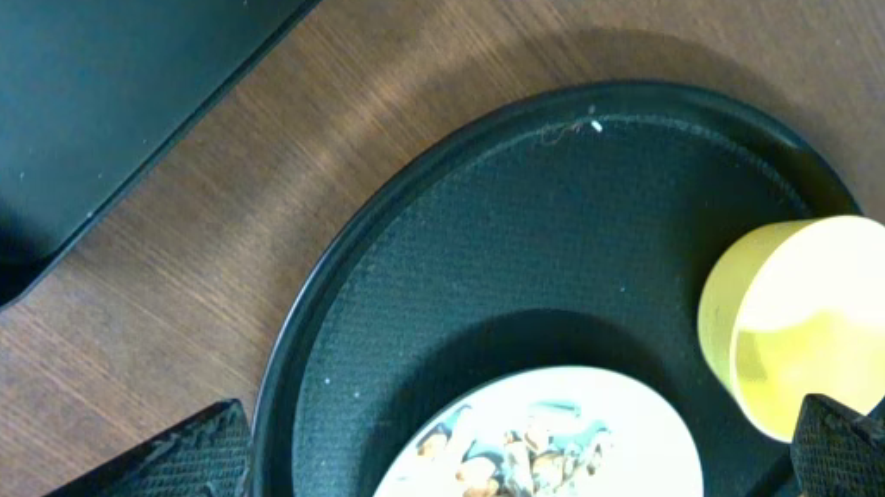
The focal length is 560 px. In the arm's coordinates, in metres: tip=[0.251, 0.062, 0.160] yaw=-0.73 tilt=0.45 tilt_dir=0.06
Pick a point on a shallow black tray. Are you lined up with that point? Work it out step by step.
Shallow black tray: pixel (137, 11)
Where the gripper would land: (405, 251)
Gap right in the picture ≈ -0.098 m
Gap up in the picture ≈ 0.097 m
Picture right, in the arm's axes = (cos(yaw), sin(yaw)) = (cos(-0.73), sin(-0.73)) = (0.745, -0.667)
Picture up, in the arm's axes = (-sin(yaw), cos(yaw)) = (0.667, 0.745)
Move = gap right * picture right + gap up * picture up = -0.098 * (0.745, -0.667) + 0.097 * (0.667, 0.745) = (-0.008, 0.138) m
New position = tip + move = (0.251, 0.062) + (-0.008, 0.138) = (0.243, 0.200) m
Length of the move = sqrt((-0.008)^2 + 0.138^2) = 0.138 m
Lined up (within 0.02 m)? 0.138 >= 0.02, so no
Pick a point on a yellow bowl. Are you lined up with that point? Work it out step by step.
Yellow bowl: pixel (808, 306)
Where the gripper would land: (405, 251)
Gap right in the picture ≈ 0.229 m
Gap up in the picture ≈ -0.042 m
Picture right, in the arm's axes = (cos(yaw), sin(yaw)) = (cos(-0.73), sin(-0.73)) = (0.745, -0.667)
Picture up, in the arm's axes = (-sin(yaw), cos(yaw)) = (0.667, 0.745)
Move = gap right * picture right + gap up * picture up = 0.229 * (0.745, -0.667) + (-0.042) * (0.667, 0.745) = (0.143, -0.184) m
New position = tip + move = (0.251, 0.062) + (0.143, -0.184) = (0.394, -0.122) m
Length of the move = sqrt(0.143^2 + (-0.184)^2) = 0.233 m
Lined up (within 0.02 m)? 0.233 >= 0.02, so no
